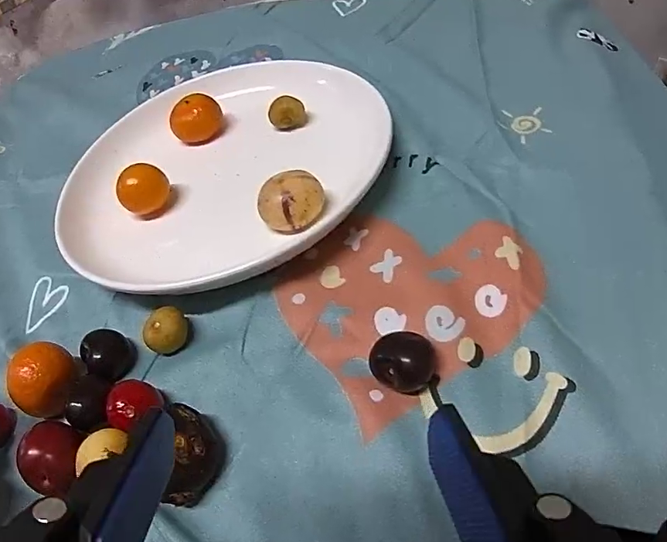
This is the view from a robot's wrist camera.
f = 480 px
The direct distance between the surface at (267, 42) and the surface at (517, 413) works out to 18 inches.
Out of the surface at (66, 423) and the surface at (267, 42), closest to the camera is the surface at (66, 423).
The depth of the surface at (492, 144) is 12 inches.
